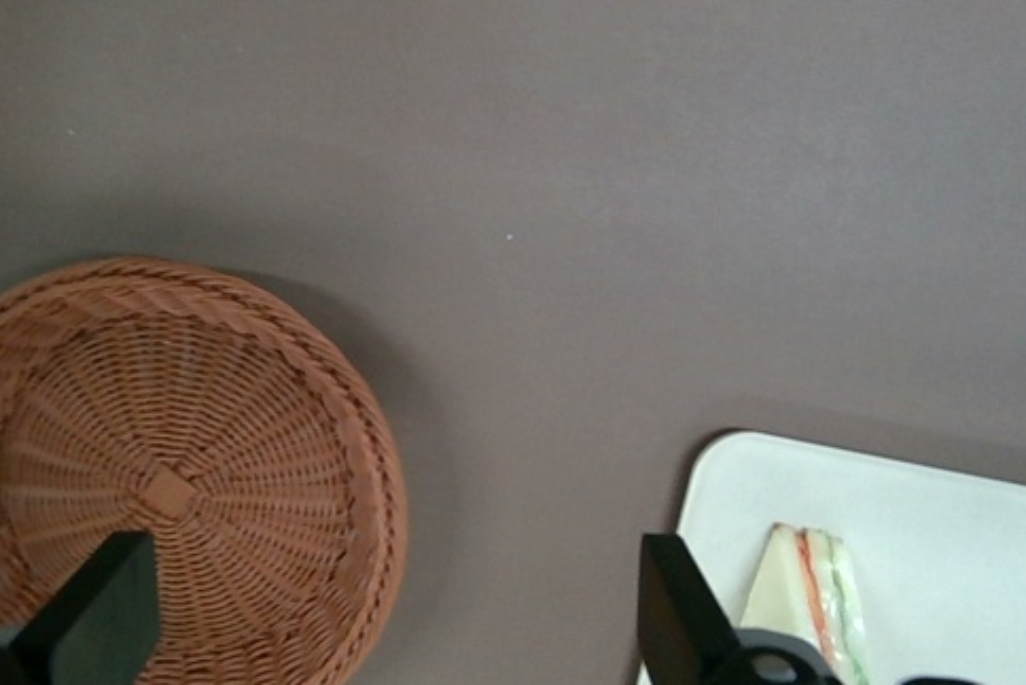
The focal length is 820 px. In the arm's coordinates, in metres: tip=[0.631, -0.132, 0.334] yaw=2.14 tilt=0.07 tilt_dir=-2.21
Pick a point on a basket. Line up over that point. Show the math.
Basket: at (153, 488)
Going straight down, the gripper lands at: (455, 307)
Error right in the picture ≈ -0.185 m
Error up in the picture ≈ -0.109 m
Picture right, in the arm's axes = (cos(yaw), sin(yaw)) = (cos(2.14), sin(2.14)) = (-0.539, 0.842)
Picture up, in the arm's axes = (-sin(yaw), cos(yaw)) = (-0.842, -0.539)
Move = error right × picture right + error up × picture up = -0.185 × (-0.539, 0.842) + (-0.109) × (-0.842, -0.539) = (0.191, -0.097) m
Goal = tip + move = (0.631, -0.132) + (0.191, -0.097) = (0.822, -0.229) m
Distance to move = √(0.191² + (-0.097)²) = 0.214 m
Lined up before the move (within 0.02 m)? 0.214 ≥ 0.02, so no
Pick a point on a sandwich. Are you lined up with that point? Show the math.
Sandwich: at (810, 609)
Going straight down, the gripper lands at: (455, 307)
Error right in the picture ≈ 0.221 m
Error up in the picture ≈ -0.193 m
Picture right, in the arm's axes = (cos(yaw), sin(yaw)) = (cos(2.14), sin(2.14)) = (-0.539, 0.842)
Picture up, in the arm's axes = (-sin(yaw), cos(yaw)) = (-0.842, -0.539)
Move = error right × picture right + error up × picture up = 0.221 × (-0.539, 0.842) + (-0.193) × (-0.842, -0.539) = (0.043, 0.290) m
Goal = tip + move = (0.631, -0.132) + (0.043, 0.290) = (0.674, 0.158) m
Distance to move = √(0.043² + 0.290²) = 0.293 m
Lined up (within 0.02 m)? 0.293 ≥ 0.02, so no
